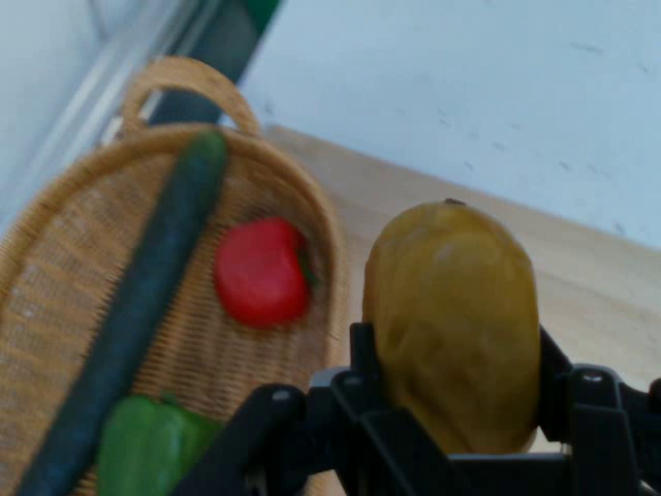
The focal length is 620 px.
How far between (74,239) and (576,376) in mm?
437

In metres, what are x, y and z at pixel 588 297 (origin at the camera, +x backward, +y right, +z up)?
(-0.443, 0.181, -0.035)

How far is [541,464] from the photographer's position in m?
0.112

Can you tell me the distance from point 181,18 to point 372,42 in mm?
247

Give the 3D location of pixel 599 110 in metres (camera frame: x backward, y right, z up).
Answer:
(-0.513, 0.218, 0.112)

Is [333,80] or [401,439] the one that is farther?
[333,80]

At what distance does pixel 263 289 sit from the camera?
40.6cm

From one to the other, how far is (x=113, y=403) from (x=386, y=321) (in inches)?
11.87

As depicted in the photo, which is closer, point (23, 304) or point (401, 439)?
point (401, 439)

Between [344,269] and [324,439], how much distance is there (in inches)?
10.32

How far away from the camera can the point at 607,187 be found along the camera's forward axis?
1.578ft

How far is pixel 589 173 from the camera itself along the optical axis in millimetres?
490

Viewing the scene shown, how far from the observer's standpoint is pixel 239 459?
0.365 feet

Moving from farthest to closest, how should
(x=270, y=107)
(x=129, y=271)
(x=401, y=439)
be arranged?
(x=270, y=107) → (x=129, y=271) → (x=401, y=439)

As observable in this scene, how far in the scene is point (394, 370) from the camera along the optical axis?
15.6cm

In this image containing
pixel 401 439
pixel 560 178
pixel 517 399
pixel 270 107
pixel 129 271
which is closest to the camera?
pixel 401 439

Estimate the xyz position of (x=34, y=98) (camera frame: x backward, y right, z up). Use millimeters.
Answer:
(-649, -305, 153)

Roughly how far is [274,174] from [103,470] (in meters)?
0.225

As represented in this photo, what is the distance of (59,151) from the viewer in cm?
62.8

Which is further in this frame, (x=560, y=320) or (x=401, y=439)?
(x=560, y=320)

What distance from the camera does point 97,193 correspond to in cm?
49.1

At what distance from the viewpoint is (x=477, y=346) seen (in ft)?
0.480

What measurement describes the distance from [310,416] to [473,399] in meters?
0.040
